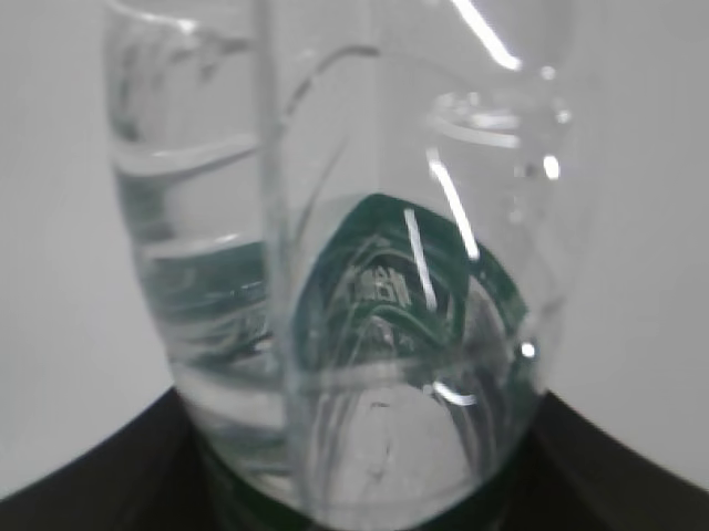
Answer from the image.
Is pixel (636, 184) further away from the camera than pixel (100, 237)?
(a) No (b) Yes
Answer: a
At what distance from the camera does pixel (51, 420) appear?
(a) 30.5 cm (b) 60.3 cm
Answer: a
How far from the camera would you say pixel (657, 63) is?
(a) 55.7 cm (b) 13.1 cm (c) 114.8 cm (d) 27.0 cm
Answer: d
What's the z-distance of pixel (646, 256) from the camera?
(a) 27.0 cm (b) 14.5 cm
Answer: a
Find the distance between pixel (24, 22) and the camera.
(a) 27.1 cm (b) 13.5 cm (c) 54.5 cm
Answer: a
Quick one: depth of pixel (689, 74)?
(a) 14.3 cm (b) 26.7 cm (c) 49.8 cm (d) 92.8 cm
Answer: b
